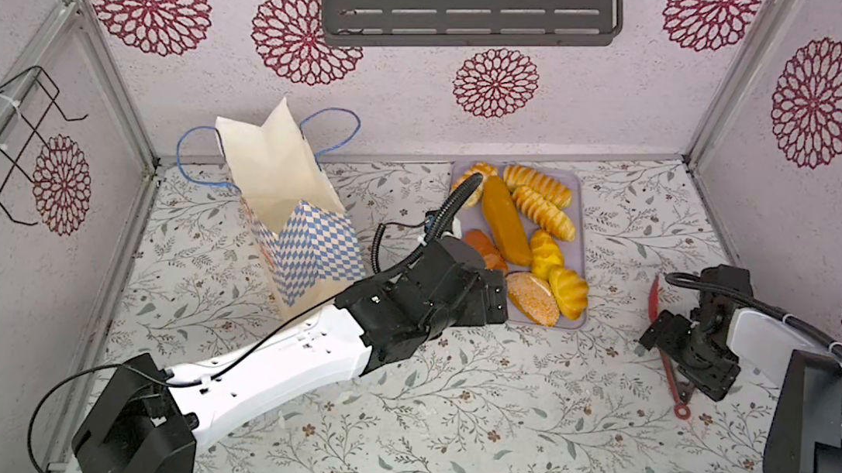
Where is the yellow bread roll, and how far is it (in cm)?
(571, 293), 96.6 cm
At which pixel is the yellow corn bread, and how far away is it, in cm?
(545, 256), 103.5 cm
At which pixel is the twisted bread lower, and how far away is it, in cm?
(553, 219), 106.4 cm
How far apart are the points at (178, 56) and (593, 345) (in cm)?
90.9
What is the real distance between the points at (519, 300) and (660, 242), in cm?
34.0
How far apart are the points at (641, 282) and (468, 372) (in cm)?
36.8
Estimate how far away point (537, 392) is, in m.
0.914
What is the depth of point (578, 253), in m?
1.079
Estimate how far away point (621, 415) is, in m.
0.891
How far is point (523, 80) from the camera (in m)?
1.146
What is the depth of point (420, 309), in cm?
60.0
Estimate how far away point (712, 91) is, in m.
1.161
